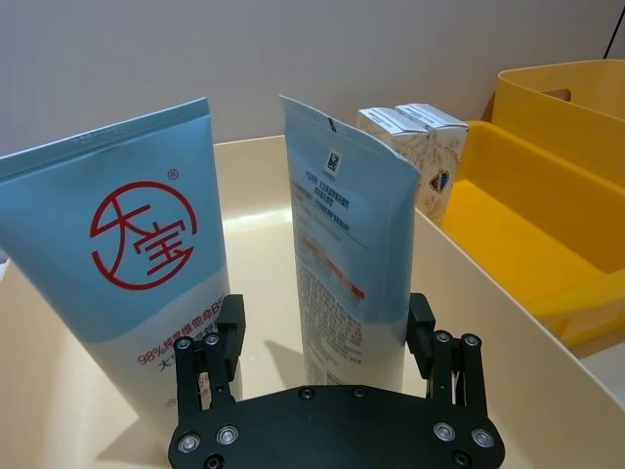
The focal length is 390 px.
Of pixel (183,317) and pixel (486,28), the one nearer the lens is pixel (183,317).
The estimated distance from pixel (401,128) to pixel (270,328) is 19 cm.
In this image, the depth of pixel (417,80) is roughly 38 cm.
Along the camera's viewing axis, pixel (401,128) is 31 cm out.
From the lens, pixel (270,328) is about 28 cm away.
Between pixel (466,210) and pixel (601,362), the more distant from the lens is pixel (466,210).
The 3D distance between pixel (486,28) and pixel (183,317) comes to 40 cm.
